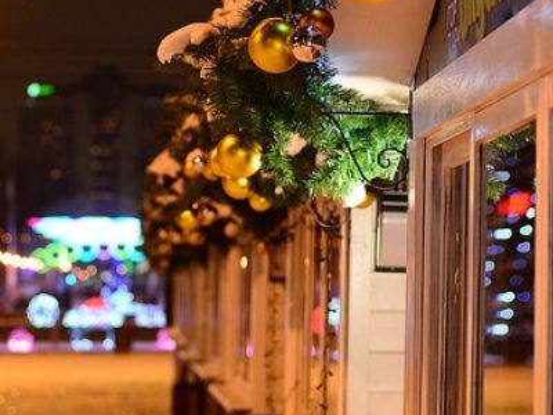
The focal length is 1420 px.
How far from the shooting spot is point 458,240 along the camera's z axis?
5.98m

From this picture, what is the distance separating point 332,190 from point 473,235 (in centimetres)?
170

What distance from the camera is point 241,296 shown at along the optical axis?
48.3ft

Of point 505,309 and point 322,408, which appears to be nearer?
point 505,309

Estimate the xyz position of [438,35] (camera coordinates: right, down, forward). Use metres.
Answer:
(0.72, -0.76, 6.35)

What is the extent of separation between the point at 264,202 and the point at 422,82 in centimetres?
221

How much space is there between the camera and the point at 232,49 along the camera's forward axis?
6.46 meters

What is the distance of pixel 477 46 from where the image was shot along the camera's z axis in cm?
528

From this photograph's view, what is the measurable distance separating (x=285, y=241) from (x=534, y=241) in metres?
6.13

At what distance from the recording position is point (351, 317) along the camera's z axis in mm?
7936

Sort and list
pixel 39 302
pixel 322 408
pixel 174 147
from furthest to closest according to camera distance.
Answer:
1. pixel 39 302
2. pixel 174 147
3. pixel 322 408

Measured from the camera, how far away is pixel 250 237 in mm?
12012

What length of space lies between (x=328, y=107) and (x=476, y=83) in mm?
1500

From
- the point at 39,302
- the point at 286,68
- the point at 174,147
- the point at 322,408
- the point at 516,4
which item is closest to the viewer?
the point at 516,4

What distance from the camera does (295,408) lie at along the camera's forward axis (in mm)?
10839

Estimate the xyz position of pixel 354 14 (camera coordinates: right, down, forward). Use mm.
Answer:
(364, -898, 6638)

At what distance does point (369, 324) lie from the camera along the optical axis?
7953 mm

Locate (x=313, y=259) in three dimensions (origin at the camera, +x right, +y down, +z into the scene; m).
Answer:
(0.26, 0.37, 10.25)

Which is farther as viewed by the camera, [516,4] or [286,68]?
[286,68]

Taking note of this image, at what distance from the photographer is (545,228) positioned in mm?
4485

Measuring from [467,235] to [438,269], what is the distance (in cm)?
54

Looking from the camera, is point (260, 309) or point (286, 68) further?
point (260, 309)

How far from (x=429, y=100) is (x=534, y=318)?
1.87m
